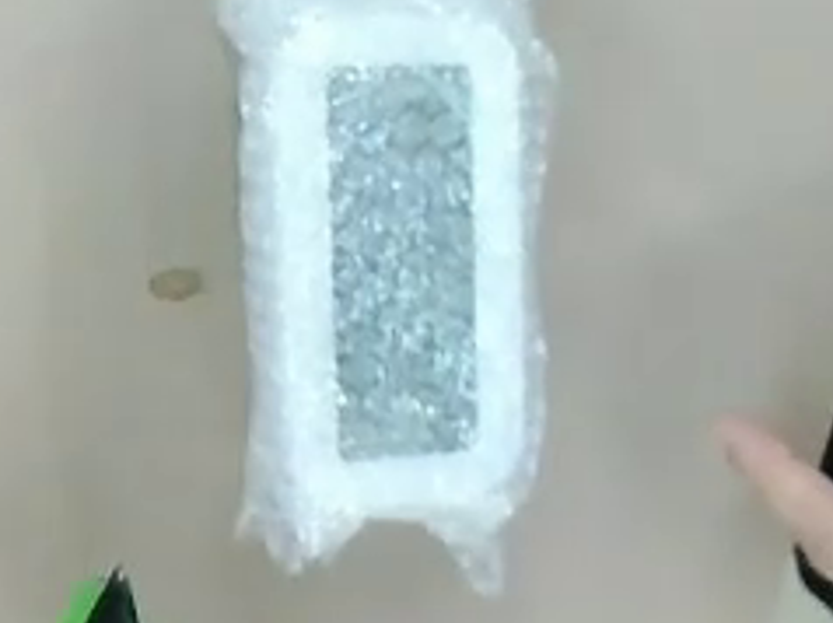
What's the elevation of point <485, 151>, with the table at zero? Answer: 50 mm
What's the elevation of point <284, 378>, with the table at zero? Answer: 46 mm
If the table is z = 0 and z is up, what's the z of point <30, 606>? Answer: 0 mm
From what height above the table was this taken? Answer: 381 mm
